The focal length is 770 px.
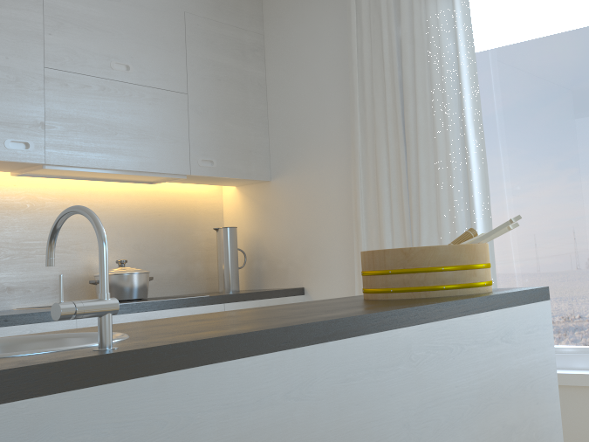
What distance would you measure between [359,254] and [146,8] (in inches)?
63.2

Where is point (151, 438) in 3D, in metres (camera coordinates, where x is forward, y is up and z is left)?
(1.13, -0.30, 0.20)

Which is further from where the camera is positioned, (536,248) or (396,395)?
(536,248)

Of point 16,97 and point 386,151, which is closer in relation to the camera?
point 16,97

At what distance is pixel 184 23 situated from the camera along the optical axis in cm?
397

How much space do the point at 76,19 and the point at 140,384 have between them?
8.91 feet

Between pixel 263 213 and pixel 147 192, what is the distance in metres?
0.66

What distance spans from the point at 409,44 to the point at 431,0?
24cm

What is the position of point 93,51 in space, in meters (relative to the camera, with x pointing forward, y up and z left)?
(3.53, 0.77, 0.91)

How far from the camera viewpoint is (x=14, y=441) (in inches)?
38.4

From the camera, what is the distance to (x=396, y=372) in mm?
1611

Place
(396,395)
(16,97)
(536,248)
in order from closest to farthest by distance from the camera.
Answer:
(396,395) → (16,97) → (536,248)

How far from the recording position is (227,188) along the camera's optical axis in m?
4.60

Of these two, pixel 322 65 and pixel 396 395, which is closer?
pixel 396 395

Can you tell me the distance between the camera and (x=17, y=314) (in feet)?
9.76

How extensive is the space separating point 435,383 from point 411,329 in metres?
0.15

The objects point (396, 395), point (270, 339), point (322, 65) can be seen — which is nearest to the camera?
point (270, 339)

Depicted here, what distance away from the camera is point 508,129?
354 cm

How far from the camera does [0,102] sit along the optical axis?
3177 mm

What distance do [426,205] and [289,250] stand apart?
3.18 feet

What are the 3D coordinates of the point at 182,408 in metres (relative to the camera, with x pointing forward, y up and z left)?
(1.18, -0.27, 0.16)

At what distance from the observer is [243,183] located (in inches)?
173

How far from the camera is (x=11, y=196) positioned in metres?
3.61
